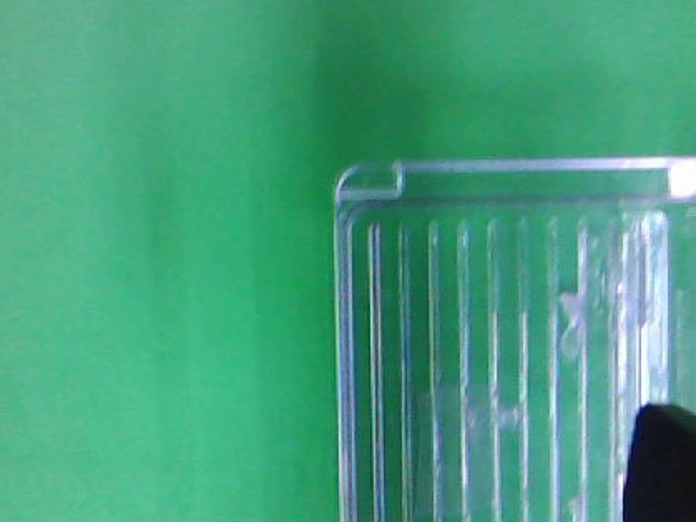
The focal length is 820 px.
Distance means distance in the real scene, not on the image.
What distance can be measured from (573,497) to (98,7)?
24.6 centimetres

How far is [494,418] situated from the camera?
0.309m

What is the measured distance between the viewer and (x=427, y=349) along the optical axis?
0.994 ft

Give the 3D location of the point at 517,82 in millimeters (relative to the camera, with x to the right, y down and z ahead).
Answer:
(59, -63, 294)

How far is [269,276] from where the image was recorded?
11.56 inches

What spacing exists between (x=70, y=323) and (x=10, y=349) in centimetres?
2.3

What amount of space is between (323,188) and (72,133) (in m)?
0.090

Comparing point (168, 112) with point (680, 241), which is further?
point (680, 241)

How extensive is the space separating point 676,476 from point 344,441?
0.657ft

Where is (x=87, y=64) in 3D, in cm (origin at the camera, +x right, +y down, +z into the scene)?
(-9.0, -6.8, 27.8)

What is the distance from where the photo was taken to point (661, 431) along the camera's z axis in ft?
0.375

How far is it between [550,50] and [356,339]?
0.123 metres

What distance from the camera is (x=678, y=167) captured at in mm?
301

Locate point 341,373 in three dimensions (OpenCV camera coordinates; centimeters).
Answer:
(-0.3, 4.1, 30.0)

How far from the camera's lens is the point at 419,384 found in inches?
11.97

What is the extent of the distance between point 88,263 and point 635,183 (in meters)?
0.197

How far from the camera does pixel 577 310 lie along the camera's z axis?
0.307 m

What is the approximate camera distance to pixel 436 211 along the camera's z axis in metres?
0.296

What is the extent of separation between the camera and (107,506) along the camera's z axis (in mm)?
299

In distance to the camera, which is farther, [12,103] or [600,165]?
[600,165]
